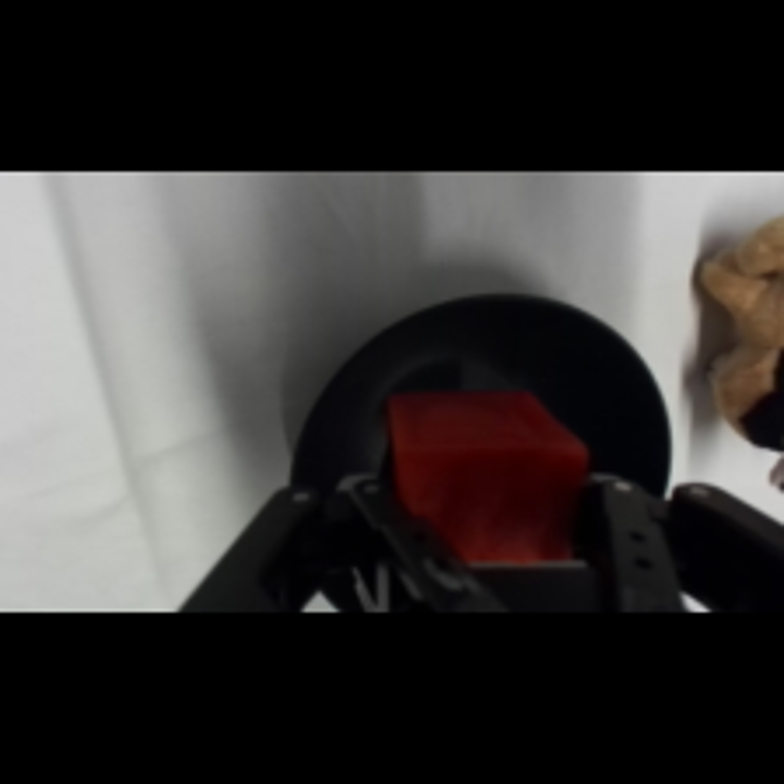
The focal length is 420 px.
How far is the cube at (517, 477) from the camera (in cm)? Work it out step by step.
True size ≈ 5.4 cm
Edge pixels: (393, 477), (586, 477)
Size in the image = 586 − 393 = 193 px
Distance from the camera = focal length × true size / size in the image = 420 × 5.4 / 193 = 11.8 cm
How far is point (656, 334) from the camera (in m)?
0.241
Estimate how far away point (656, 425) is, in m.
0.186
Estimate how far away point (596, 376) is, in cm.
19.3
